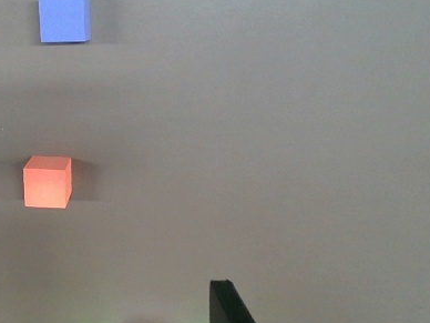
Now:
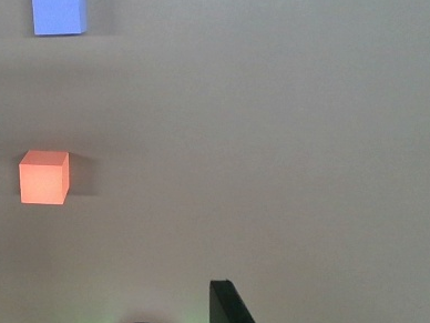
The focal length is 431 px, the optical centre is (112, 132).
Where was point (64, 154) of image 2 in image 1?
[67, 160]
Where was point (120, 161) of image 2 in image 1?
[121, 167]
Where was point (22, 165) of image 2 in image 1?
[26, 170]
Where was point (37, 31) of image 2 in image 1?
[43, 39]
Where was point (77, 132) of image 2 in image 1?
[79, 138]
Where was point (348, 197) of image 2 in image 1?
[344, 203]
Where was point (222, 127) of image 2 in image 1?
[221, 133]
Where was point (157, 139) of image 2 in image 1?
[158, 145]
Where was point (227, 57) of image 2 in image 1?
[226, 65]
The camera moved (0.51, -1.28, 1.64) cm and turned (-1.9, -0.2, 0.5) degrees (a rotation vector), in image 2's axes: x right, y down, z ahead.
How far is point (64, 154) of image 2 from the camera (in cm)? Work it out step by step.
Match in image 1: (67, 160)
Lens distortion: small
With the camera's turn undone = (67, 160) rotated by (1.9, 0.2, -0.5) degrees = (69, 146)
Parallax in y = 146 - 154 = -8 px, too small to triangulate
Depth by eye: about 64.5 cm
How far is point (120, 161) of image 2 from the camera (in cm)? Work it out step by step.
Match in image 1: (121, 167)
Lens distortion: small
With the camera's turn undone = (121, 167) rotated by (1.9, 0.2, -0.5) degrees = (123, 153)
Parallax in y = 153 - 161 = -8 px, too small to triangulate
Depth by eye: about 65.6 cm
